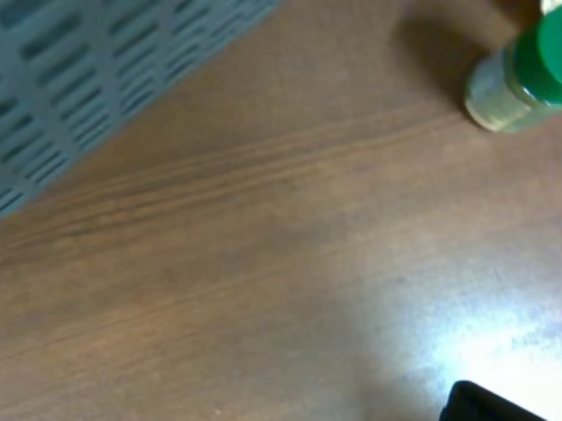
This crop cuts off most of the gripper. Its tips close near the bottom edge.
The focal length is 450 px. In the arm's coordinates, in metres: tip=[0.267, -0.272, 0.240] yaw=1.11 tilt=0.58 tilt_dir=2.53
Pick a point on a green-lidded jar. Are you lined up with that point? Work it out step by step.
Green-lidded jar: at (561, 63)
Spot straight below the gripper: (190, 334)
Gap right in the image ≈ 0.242 m
Gap up in the image ≈ 0.186 m
Image right, in the arm's axes = (cos(yaw), sin(yaw)) = (cos(1.11), sin(1.11)) = (0.445, 0.896)
Image up, in the arm's axes = (-sin(yaw), cos(yaw)) = (-0.896, 0.445)
Move = gap right · image right + gap up · image up = 0.242 · (0.445, 0.896) + 0.186 · (-0.896, 0.445) = (-0.059, 0.300) m
Target = tip + move = (0.267, -0.272) + (-0.059, 0.300) = (0.208, 0.028) m
Distance to move = √((-0.059)² + 0.300²) = 0.306 m
Lined up (within 0.02 m)? 0.306 ≥ 0.02, so no
